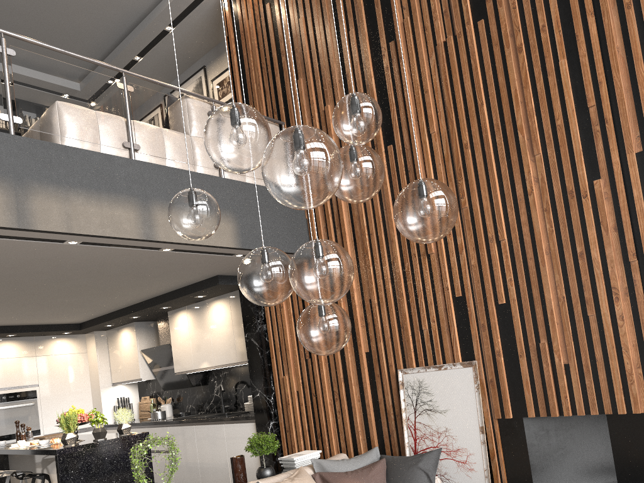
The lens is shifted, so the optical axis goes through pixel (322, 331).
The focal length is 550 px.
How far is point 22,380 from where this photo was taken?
25.1 ft

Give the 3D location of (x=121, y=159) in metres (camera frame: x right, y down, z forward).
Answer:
(-1.44, -1.23, 3.95)

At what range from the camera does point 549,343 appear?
383 centimetres

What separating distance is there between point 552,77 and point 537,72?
127mm

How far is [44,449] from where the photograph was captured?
5080 millimetres

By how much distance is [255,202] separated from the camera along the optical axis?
4.85 m

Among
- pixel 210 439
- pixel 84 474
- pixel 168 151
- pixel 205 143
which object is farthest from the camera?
pixel 210 439

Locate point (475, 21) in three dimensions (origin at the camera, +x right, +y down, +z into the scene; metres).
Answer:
(1.14, -2.31, 4.10)

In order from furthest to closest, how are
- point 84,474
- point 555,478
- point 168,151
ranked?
point 84,474, point 168,151, point 555,478

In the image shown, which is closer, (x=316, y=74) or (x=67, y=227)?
(x=67, y=227)

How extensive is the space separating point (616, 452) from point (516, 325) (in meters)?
1.17

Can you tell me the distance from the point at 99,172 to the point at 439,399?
9.92 ft

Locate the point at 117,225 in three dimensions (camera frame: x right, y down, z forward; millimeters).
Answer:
(-1433, -739, 3852)

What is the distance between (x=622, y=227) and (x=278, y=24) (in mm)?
3882

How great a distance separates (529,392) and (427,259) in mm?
1313

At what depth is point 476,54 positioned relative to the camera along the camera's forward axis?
13.4ft

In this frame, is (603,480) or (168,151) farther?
(168,151)

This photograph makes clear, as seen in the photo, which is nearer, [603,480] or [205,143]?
[205,143]

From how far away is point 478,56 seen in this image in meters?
4.10

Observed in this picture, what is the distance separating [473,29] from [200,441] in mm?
4988

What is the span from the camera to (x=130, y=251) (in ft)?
14.0

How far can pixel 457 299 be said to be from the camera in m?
4.29

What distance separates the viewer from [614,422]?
3.99 m
